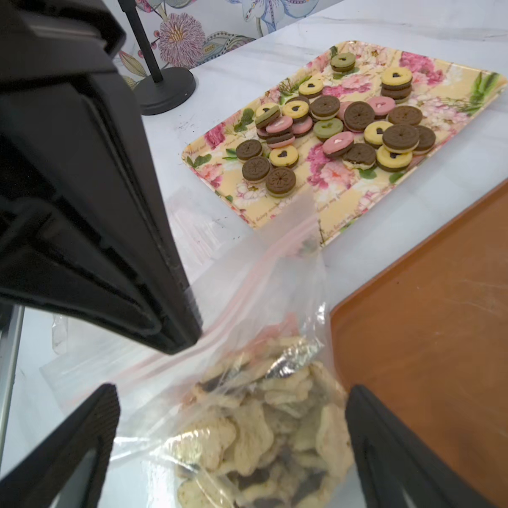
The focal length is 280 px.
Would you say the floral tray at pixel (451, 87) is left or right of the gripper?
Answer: right
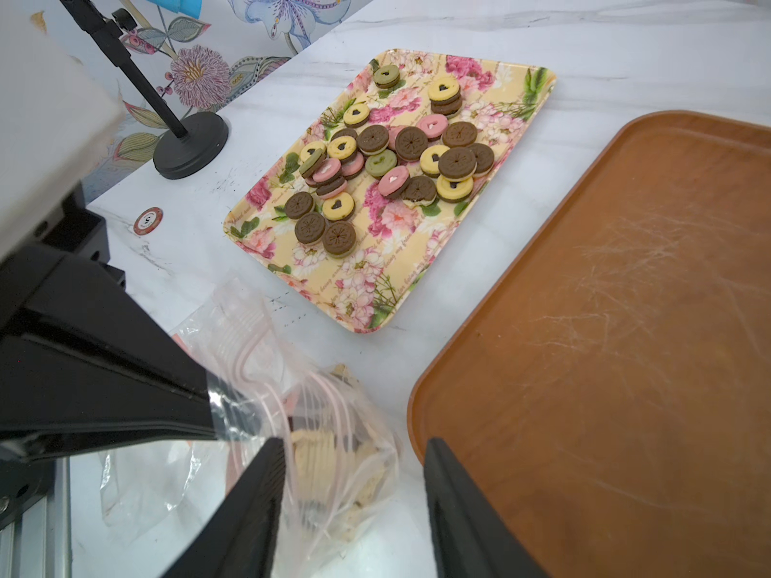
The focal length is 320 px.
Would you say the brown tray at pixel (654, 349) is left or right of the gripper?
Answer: right
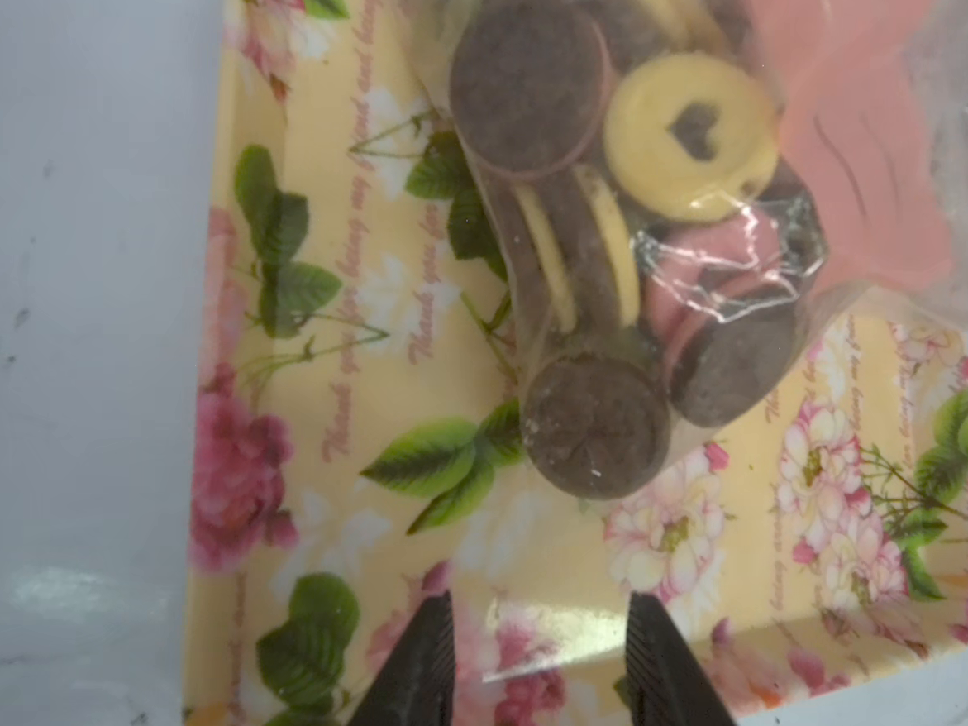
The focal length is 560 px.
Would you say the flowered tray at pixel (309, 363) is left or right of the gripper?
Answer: left
